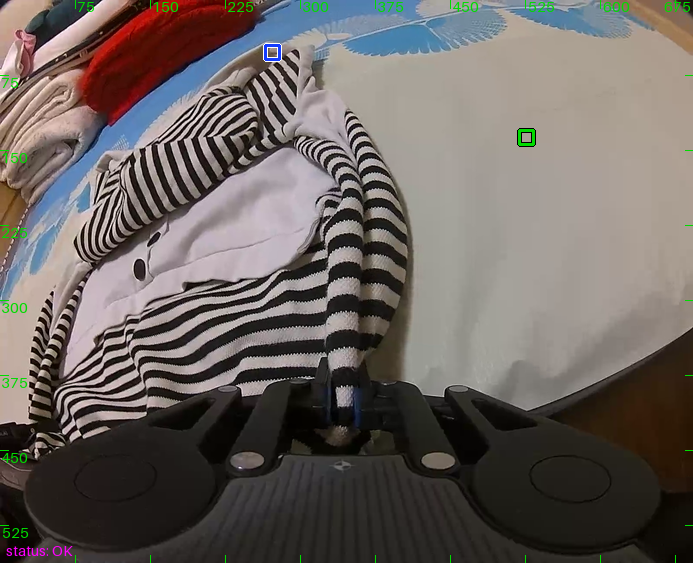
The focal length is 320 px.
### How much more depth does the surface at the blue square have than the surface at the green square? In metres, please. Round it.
Around 0.15 meters.

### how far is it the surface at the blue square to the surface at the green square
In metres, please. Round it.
Around 0.36 meters.

